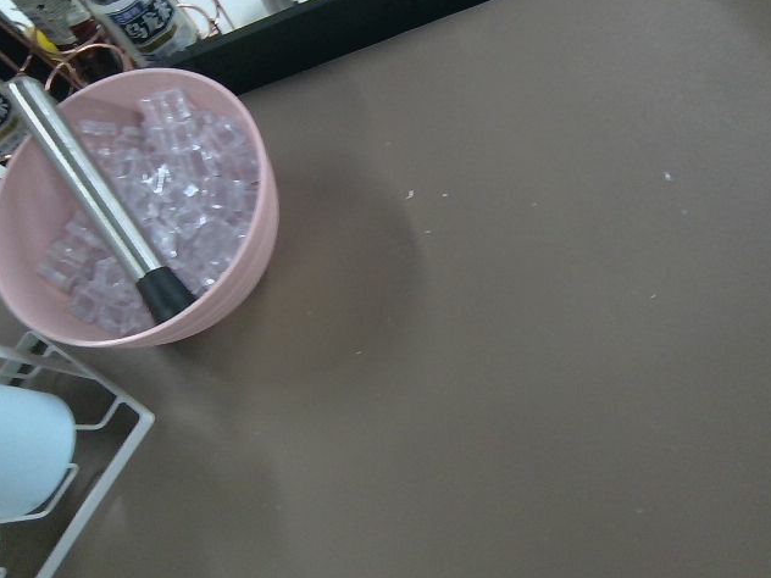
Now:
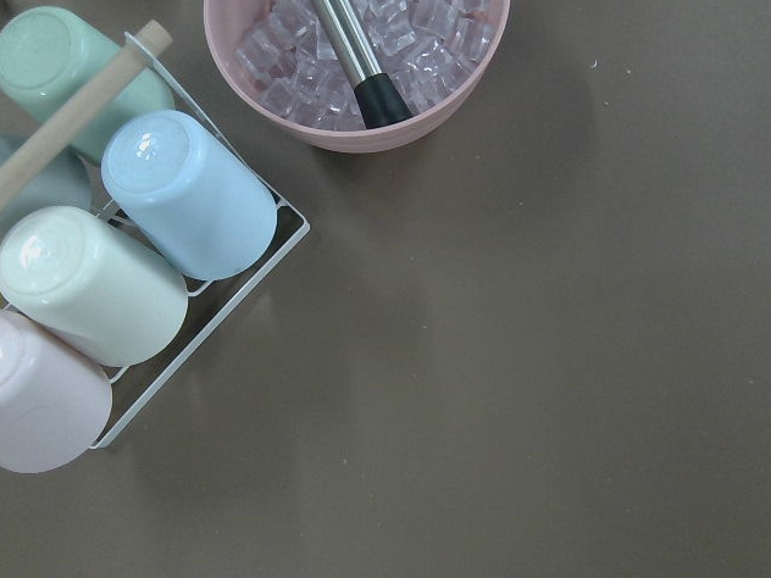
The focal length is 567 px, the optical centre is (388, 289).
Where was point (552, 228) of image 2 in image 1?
[391, 373]
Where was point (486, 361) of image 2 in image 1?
[342, 536]
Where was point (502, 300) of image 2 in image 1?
[351, 462]
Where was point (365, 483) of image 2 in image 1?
out of view
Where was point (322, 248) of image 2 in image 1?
[167, 438]
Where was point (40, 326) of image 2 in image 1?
out of view
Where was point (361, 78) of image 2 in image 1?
[140, 276]
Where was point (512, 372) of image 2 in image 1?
[372, 544]
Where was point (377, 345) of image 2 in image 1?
[229, 537]
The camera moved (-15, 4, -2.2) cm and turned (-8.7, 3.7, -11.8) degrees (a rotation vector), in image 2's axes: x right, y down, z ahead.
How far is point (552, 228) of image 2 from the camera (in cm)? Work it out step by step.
Same point in image 1: (391, 373)
Lens distortion: small
Without the rotation = (391, 373) rotated by (8.7, -3.7, 11.8) degrees = (346, 282)
Disparity in x = 346 − 552 = -206 px
Pixels from centre = 346 − 388 = -42 px
Depth = (focal length × move right − pixels from centre × move ahead) / disparity = (567 × (-15) − (-42) × (-2.2)) / (-206) = (-8505 − 92.4) / (-206) = -8597.4 / (-206) = 41.7 cm
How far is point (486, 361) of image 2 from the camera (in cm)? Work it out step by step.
Same point in image 1: (342, 536)
Lens distortion: small
Without the rotation = (342, 536) rotated by (8.7, -3.7, 11.8) degrees = (269, 424)
Disparity in x = 269 − 486 = -217 px
Pixels from centre = 269 − 388 = -119 px
Depth = (focal length × move right − pixels from centre × move ahead) / disparity = (567 × (-15) − (-119) × (-2.2)) / (-217) = (-8505 − 261.8) / (-217) = -8766.8 / (-217) = 40.4 cm
